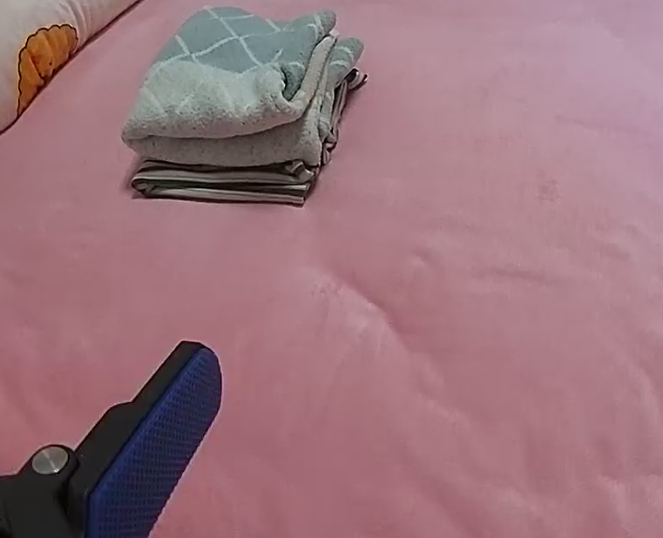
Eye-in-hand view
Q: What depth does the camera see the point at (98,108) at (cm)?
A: Its depth is about 78 cm.
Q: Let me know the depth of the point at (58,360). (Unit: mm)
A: 484 mm or so.
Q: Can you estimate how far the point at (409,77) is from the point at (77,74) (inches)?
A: Approximately 25 in.
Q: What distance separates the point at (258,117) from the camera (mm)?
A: The depth is 505 mm.
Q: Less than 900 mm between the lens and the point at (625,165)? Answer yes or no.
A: yes
